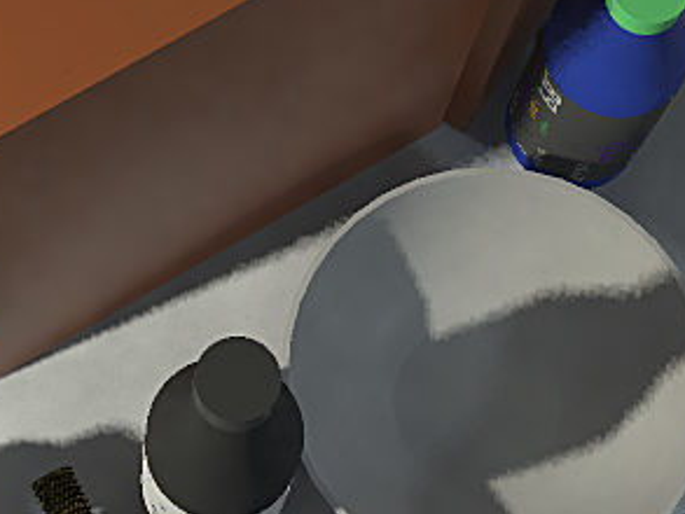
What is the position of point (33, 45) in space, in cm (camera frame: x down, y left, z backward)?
(-6.8, 9.9, -80.0)

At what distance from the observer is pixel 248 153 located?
985mm

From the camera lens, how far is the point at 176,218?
1.013 m

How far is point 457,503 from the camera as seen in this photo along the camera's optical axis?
1.084 m

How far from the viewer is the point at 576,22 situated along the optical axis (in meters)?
1.013

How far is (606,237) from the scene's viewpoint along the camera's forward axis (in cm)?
108.0

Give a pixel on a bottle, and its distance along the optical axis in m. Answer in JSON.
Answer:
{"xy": [604, 71], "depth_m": 1.011}

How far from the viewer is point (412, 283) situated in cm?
110.0

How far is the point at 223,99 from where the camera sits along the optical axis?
0.898 metres

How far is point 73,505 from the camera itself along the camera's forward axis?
1042mm
